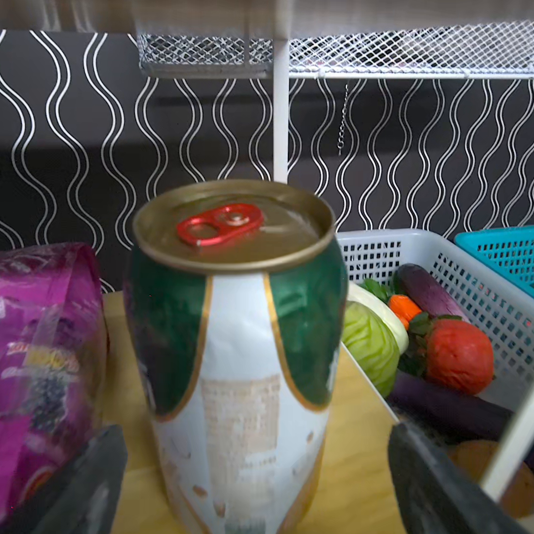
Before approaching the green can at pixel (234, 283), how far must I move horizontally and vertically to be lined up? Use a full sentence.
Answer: Centering the claw on the green can at pixel (234, 283) means moving it 4 millimetres to the left and 50 millimetres up.
